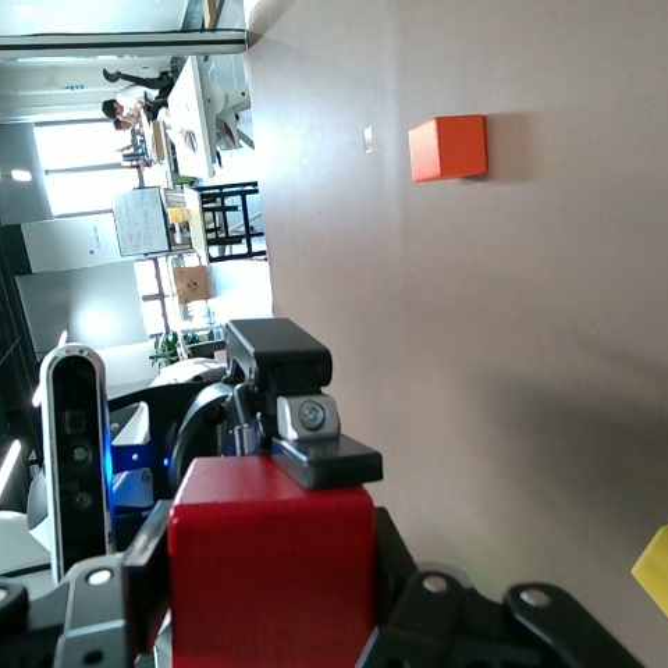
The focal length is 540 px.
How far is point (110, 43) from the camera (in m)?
1.094
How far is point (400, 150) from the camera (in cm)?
59.8
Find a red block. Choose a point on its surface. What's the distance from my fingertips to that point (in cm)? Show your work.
Where the fingertips would meet: pixel (278, 532), depth: about 16.4 cm
Red block: pixel (272, 555), depth: about 13.6 cm
Ahead = object depth - fingertip depth = 13.6 - 16.4 = -2.8 cm
Right of the fingertips: about 0.0 cm
Down from the fingertips: about -0.4 cm
Total distance = sqrt(ahead^2 + right^2 + down^2) = sqrt((-2.8)^2 + 0.0^2 + (-0.4)^2) = 2.8 cm
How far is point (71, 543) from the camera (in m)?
0.220
